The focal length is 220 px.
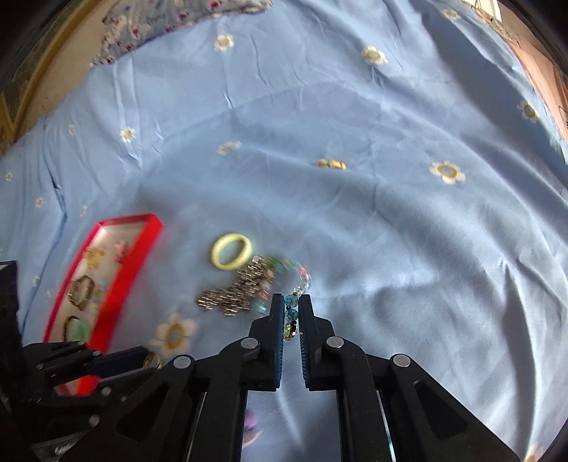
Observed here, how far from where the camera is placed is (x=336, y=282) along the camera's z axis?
0.509ft

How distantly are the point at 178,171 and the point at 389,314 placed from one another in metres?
0.395

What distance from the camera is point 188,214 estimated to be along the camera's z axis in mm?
260

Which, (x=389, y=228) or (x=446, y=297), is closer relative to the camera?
(x=446, y=297)

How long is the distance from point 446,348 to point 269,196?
21.0 centimetres

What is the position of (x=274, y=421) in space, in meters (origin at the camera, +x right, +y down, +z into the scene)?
(-0.008, 0.108, 0.101)

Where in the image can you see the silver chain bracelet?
(234, 291)

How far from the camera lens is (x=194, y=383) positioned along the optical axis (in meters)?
0.061

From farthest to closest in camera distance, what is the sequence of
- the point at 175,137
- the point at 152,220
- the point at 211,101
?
the point at 175,137, the point at 211,101, the point at 152,220

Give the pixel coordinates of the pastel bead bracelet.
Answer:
[291,302]

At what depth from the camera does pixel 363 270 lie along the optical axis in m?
0.153

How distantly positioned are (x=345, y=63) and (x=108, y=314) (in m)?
0.545

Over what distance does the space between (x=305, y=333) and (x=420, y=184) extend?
0.603ft

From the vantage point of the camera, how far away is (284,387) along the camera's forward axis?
11.5cm

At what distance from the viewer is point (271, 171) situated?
255mm

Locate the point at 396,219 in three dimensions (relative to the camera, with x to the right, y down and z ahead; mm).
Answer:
(88, -19, 162)

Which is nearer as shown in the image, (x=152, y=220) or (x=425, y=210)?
(x=425, y=210)

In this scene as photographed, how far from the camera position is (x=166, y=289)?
0.198 meters

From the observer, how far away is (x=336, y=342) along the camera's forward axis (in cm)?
7.8
